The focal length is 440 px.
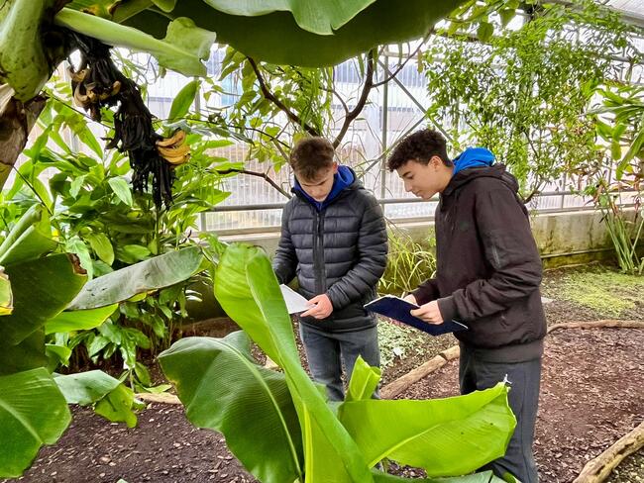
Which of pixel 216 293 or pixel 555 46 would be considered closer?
pixel 216 293

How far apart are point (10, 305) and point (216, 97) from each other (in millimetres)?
2732

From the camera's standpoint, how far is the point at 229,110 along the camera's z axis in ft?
9.13

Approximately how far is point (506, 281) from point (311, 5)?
0.86m

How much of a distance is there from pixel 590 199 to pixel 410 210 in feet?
7.48

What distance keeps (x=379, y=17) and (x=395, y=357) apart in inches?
81.6

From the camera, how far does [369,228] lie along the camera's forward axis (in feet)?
4.81

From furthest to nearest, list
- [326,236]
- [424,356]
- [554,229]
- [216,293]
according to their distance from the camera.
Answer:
[554,229]
[424,356]
[326,236]
[216,293]

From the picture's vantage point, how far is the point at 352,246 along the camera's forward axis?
4.87 ft

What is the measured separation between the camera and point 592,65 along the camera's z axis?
2631 millimetres

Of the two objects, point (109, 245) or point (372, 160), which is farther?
point (372, 160)

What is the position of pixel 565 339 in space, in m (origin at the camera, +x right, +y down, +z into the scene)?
(1.51, 0.61, 2.70)

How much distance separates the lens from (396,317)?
3.91 feet

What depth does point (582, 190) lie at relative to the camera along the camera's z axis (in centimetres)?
444

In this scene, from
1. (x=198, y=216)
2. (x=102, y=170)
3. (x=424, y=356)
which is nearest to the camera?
(x=102, y=170)

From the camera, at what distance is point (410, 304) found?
1.13 meters

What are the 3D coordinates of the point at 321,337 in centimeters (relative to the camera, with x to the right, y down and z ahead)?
(0, 34, 156)

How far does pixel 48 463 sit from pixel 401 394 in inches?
54.1

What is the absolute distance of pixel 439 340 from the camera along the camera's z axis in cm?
269

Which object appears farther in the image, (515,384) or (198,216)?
(198,216)

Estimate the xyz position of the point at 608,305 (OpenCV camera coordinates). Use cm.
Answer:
(222, 49, 338)

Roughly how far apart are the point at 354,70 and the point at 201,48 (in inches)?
121

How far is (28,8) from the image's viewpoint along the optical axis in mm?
312
